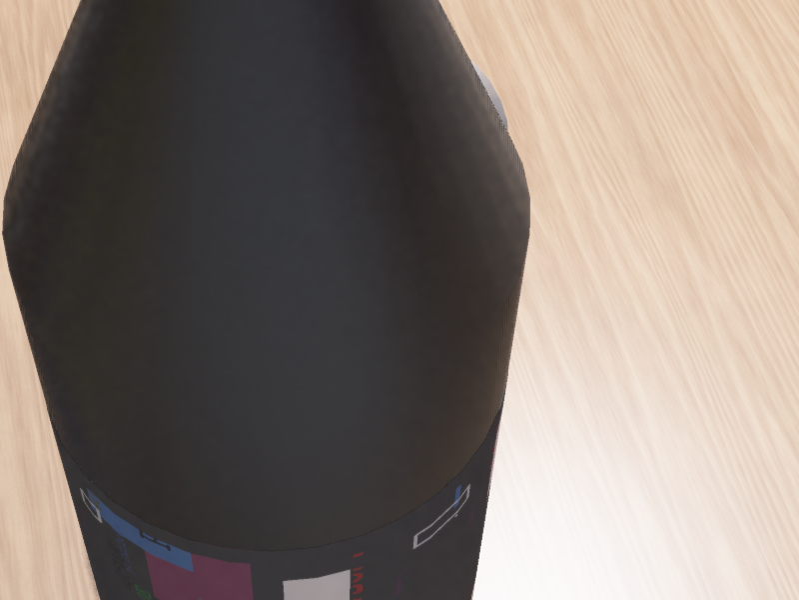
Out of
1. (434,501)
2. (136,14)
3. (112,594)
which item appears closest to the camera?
(136,14)

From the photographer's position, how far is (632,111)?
0.49 m

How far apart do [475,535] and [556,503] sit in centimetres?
13.7

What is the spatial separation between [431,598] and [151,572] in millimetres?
51

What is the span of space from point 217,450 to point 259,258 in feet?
0.11

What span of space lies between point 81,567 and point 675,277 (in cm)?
18.9

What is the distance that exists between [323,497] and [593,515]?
0.651 ft

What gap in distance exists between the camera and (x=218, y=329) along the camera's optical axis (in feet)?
0.63

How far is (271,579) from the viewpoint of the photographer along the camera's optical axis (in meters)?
0.24

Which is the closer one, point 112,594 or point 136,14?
point 136,14

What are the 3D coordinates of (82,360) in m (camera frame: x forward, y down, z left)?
(0.204, 0.008, 0.042)

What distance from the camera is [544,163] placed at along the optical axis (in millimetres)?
478

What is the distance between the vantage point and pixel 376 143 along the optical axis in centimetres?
18.6

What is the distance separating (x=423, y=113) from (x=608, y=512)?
235 millimetres

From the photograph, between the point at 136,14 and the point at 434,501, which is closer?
the point at 136,14

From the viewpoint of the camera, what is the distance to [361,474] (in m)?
0.22

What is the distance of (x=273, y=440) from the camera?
0.20 m

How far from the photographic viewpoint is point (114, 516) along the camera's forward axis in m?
0.24

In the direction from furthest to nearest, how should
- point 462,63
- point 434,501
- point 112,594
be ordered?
point 112,594, point 434,501, point 462,63

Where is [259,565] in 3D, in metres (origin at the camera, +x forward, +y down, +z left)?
(0.233, 0.040, 0.021)

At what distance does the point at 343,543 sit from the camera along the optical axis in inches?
9.09

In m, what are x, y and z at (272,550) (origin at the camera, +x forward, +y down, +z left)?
(0.229, 0.037, 0.019)

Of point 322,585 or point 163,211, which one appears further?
point 322,585
